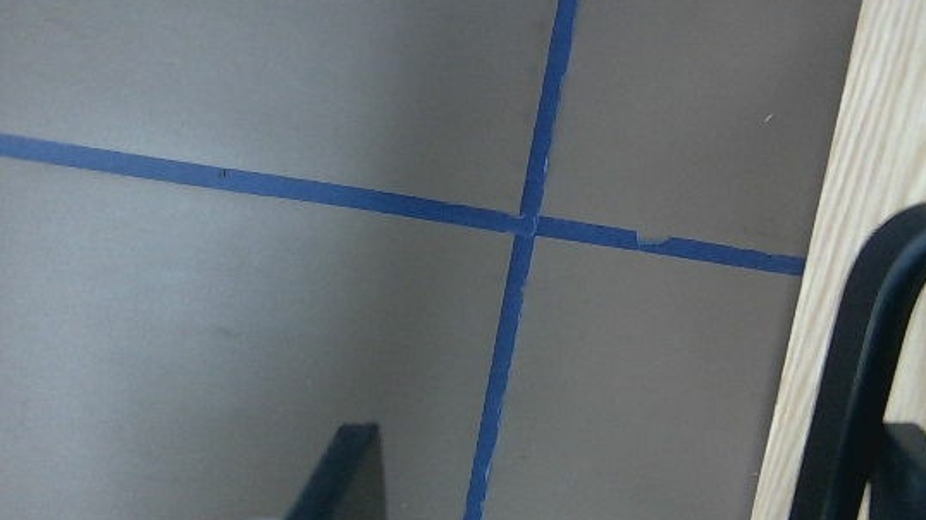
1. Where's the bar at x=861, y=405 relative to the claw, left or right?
I'd say right.
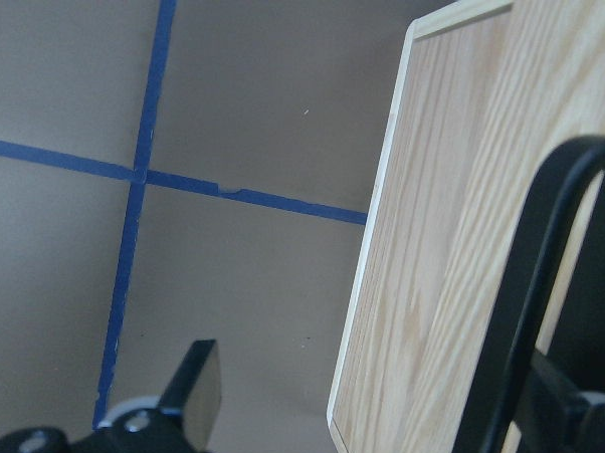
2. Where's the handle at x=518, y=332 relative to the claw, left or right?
I'd say right.
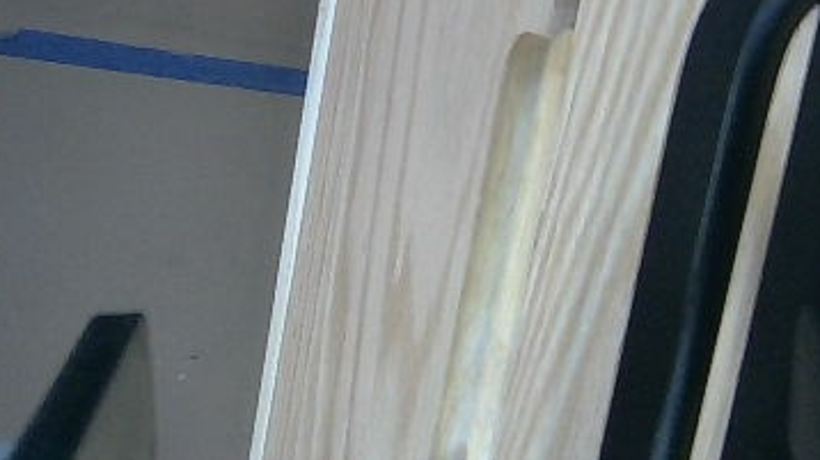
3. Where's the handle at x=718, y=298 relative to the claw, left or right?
I'd say right.
